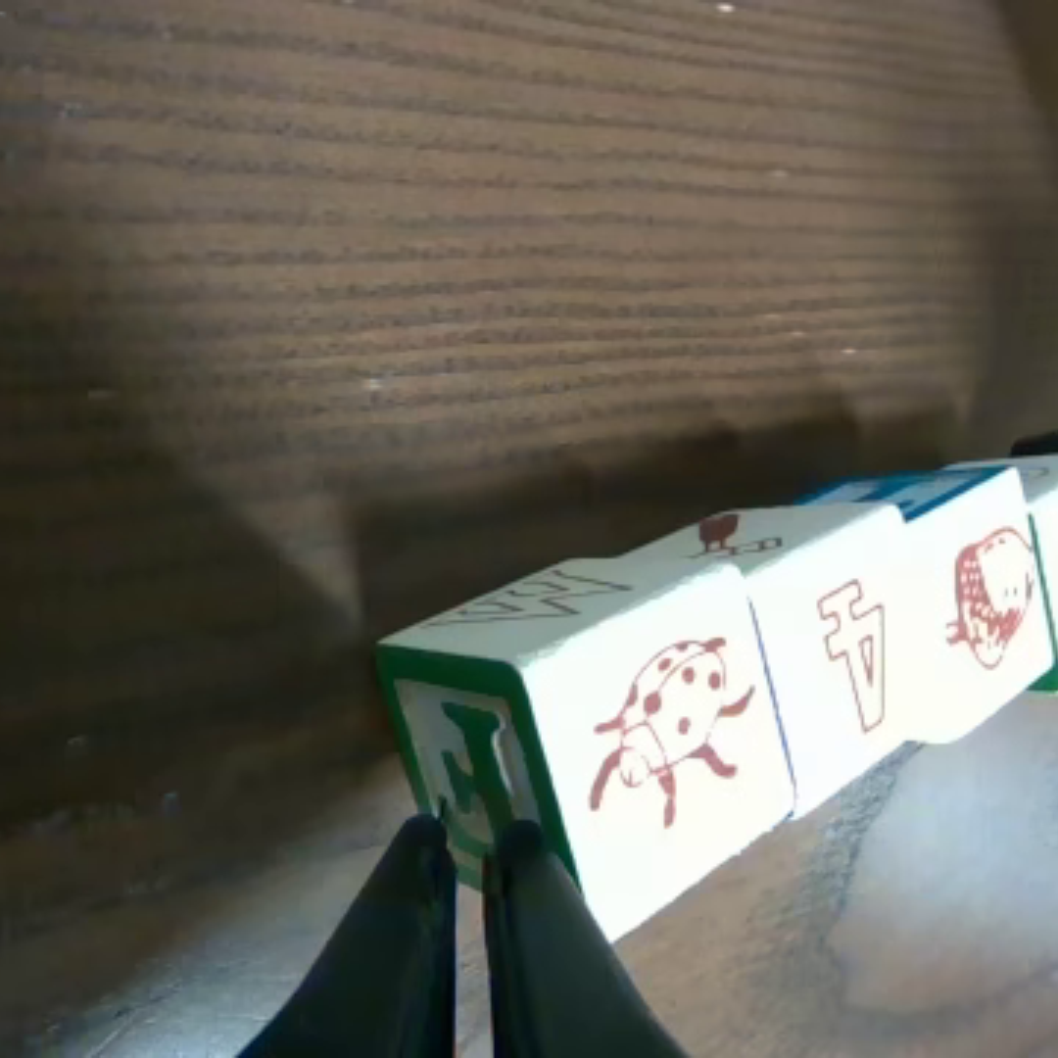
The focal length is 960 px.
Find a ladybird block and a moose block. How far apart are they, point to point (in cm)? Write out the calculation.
Ladybird block: pixel (577, 695), depth ≈ 8.9 cm
Moose block: pixel (812, 553), depth ≈ 10.6 cm
Gap in the image plane ≈ 3.1 cm
Depth gap = 10.6 − 8.9 = 1.7 cm
Distance = √(gap in the image plane² + depth gap²) = √(3.1² + 1.7²) = 3.5 cm
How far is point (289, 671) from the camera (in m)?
0.104
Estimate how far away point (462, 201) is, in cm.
11.8
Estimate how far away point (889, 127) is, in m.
0.169
